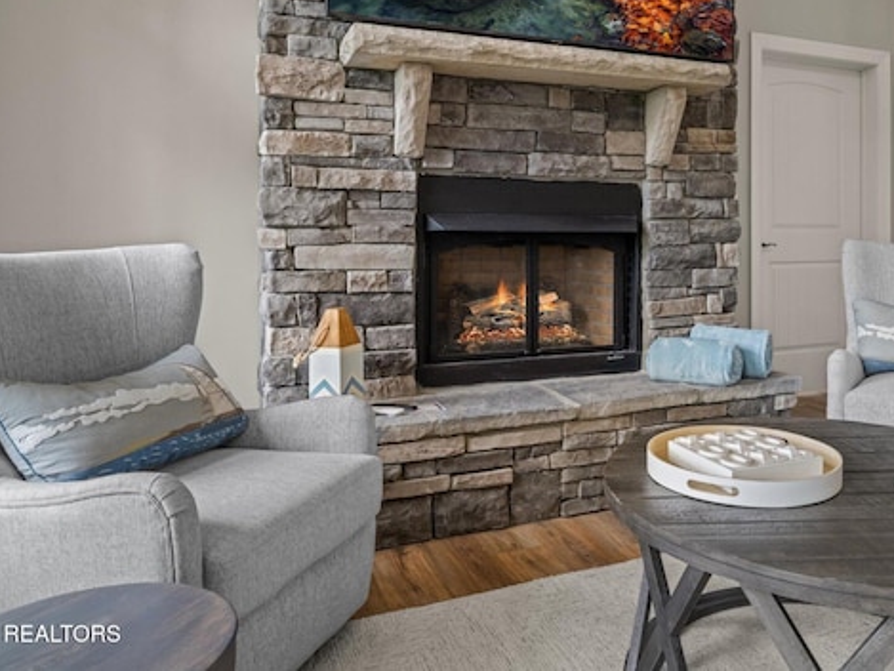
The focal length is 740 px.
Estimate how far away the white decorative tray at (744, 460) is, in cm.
134.6
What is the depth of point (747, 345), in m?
2.961
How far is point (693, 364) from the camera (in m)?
2.908
